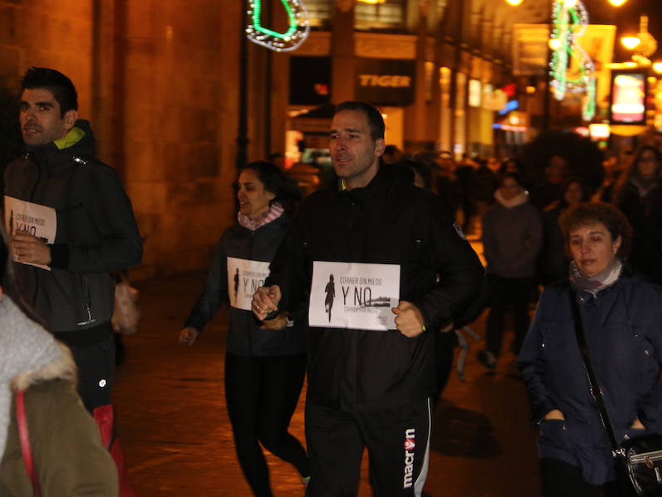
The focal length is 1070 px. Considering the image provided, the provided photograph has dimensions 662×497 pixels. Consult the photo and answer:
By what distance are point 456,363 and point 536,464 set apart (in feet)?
11.4

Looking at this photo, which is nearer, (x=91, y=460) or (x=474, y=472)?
(x=91, y=460)

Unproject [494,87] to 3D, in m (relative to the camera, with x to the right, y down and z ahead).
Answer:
(9.31, -9.17, 60.72)

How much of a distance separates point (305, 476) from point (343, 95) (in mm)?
37825

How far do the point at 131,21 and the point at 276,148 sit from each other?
6.73m

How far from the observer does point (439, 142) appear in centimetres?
4898

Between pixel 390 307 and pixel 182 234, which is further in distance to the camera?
pixel 182 234

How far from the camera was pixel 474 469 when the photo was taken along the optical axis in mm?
6603

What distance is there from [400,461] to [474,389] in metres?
4.97

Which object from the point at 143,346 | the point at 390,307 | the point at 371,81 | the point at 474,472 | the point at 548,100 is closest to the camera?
the point at 390,307

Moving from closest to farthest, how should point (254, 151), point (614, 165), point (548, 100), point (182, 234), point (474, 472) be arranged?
point (474, 472)
point (182, 234)
point (254, 151)
point (614, 165)
point (548, 100)

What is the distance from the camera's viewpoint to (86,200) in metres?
4.49

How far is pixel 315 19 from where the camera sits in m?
42.2

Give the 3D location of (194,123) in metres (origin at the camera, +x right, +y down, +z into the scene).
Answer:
(-2.08, -1.91, 16.24)

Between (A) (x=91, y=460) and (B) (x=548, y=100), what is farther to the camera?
(B) (x=548, y=100)

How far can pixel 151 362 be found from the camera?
9896 millimetres

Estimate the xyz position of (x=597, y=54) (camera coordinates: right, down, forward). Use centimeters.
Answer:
(1028, -750, 4119)

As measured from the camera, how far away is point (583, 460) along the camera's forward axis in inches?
163

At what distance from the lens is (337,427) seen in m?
4.11

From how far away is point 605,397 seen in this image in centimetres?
417

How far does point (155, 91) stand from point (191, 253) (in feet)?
8.80

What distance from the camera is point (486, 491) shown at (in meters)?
6.15

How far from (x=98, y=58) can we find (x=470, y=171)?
51.1 ft
